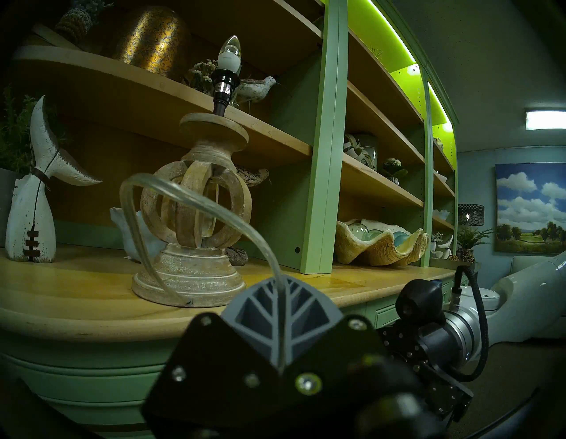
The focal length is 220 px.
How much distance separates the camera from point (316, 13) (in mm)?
630

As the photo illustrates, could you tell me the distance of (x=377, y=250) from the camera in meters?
0.77

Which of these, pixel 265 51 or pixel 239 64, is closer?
pixel 239 64

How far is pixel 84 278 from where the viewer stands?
22.8 centimetres

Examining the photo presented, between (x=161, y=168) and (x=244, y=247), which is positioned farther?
(x=244, y=247)

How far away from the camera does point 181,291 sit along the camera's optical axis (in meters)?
0.21

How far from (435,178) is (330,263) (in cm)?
124.9

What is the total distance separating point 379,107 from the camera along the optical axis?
1.10 metres

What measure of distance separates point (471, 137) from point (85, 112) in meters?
3.60

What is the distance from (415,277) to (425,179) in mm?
759

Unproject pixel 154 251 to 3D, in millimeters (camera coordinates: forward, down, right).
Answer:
(352, 54, -221)

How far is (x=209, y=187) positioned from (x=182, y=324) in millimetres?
173

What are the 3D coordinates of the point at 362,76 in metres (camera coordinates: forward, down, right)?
(0.893, -0.653, 0.365)

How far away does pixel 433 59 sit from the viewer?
1387 mm

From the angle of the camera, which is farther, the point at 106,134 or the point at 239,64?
the point at 106,134

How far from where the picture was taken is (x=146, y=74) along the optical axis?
0.30 metres

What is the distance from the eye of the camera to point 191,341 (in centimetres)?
6.8
